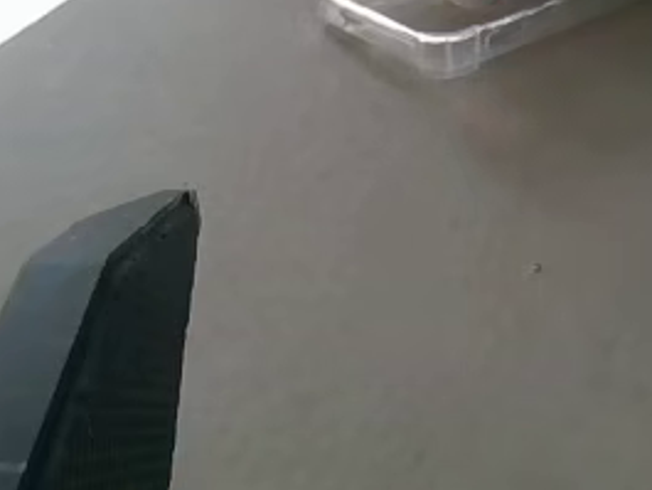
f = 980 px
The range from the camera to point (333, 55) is 25 cm.
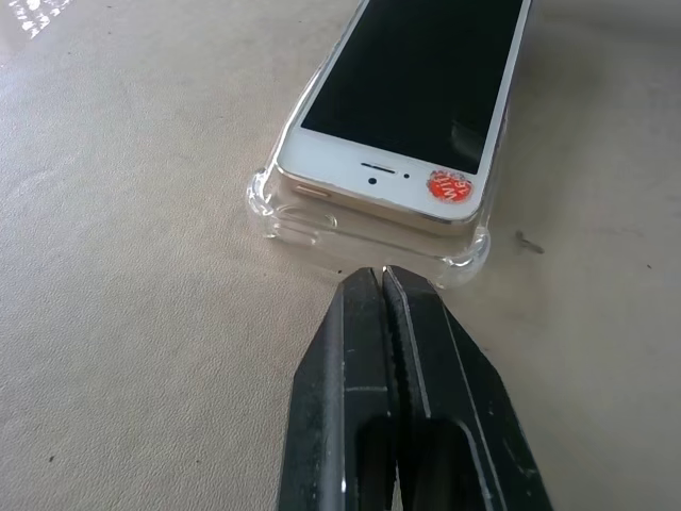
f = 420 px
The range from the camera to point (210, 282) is 12 cm.
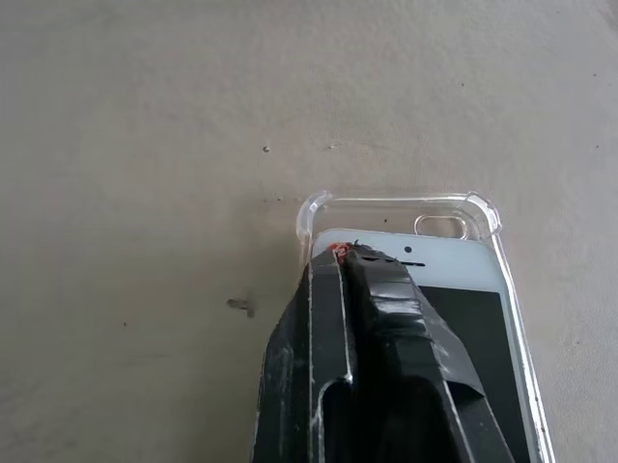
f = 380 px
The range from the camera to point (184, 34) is 14 cm.
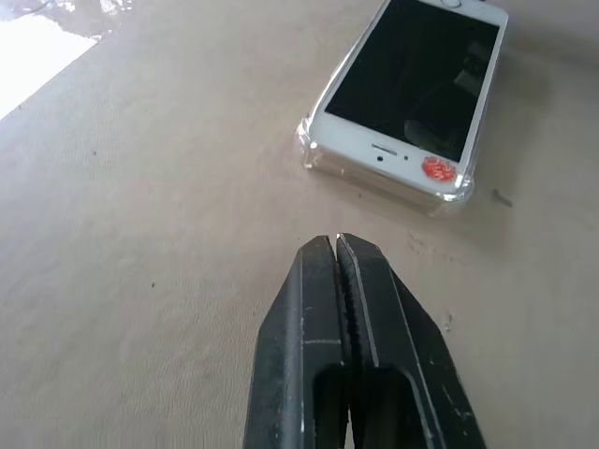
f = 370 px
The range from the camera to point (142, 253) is 12 cm.
